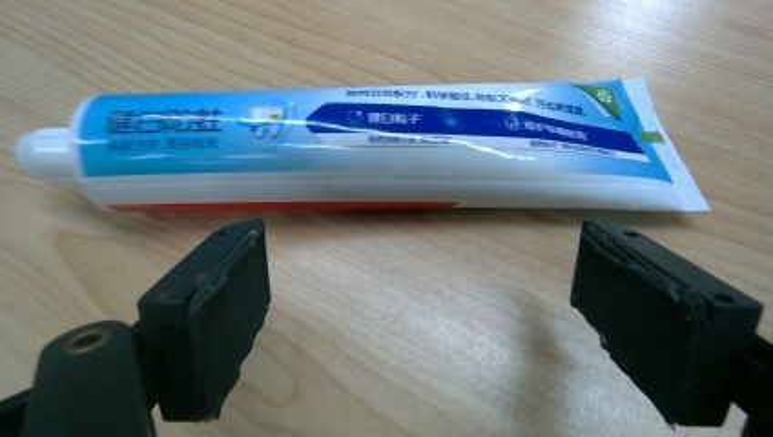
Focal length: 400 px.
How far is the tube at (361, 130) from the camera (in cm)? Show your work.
Physical size: about 3.7 cm
Edges: (361, 208), (362, 88)
Size in pixels = sqrt((362 - 361)^2 + (208 - 88)^2) = 120 px
Distance = focal length * physical size / size in pixels = 400 * 3.7 / 120 = 12.3 cm
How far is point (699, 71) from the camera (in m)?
0.166
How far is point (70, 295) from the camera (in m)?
0.126
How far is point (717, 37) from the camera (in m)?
0.177
